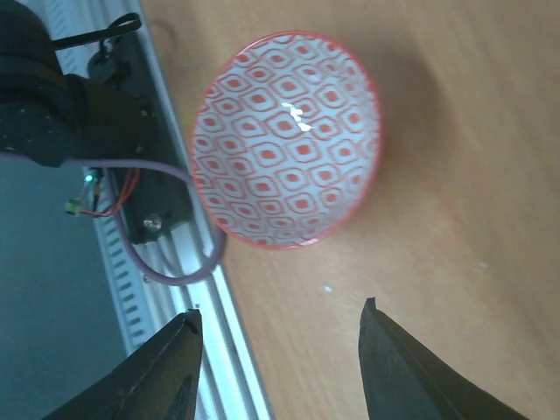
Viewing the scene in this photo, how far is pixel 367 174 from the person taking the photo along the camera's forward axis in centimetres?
17.5

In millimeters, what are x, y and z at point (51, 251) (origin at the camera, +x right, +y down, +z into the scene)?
(-249, 49, 376)

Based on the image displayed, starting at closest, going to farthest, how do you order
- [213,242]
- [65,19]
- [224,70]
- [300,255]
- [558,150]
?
[558,150] < [224,70] < [300,255] < [213,242] < [65,19]

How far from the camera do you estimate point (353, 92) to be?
188 millimetres

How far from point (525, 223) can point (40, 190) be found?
1.493 ft

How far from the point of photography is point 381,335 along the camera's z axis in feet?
0.25

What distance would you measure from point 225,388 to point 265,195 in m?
0.16

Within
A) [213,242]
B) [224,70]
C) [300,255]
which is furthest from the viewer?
[213,242]

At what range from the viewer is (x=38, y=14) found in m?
0.42

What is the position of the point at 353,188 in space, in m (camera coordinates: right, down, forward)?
(0.043, -0.011, 0.194)

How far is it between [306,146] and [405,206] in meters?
0.07

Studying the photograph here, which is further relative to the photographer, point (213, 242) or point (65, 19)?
point (65, 19)

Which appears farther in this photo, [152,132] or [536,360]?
[152,132]

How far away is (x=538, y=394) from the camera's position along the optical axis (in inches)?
6.71

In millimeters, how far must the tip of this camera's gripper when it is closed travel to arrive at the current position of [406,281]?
132

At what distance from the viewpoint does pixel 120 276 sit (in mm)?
322

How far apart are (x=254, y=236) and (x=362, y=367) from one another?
4.02 inches

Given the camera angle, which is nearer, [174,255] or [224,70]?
[224,70]

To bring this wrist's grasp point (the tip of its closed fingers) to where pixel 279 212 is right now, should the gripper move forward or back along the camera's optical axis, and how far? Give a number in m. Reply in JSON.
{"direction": "forward", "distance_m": 0.123}

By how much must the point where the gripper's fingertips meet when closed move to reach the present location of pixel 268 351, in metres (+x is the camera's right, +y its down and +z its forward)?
(-0.007, 0.070, 0.153)

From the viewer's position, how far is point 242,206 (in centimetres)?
20.9

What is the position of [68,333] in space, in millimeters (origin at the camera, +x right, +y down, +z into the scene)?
(-218, 132, 355)

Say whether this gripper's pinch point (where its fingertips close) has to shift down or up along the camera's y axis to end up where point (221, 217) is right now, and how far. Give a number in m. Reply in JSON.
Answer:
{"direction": "up", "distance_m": 0.028}

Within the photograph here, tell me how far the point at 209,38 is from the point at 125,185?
0.14 meters

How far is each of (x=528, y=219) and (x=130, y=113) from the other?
28.1cm

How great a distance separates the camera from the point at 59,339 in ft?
1.18

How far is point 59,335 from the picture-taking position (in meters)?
0.36
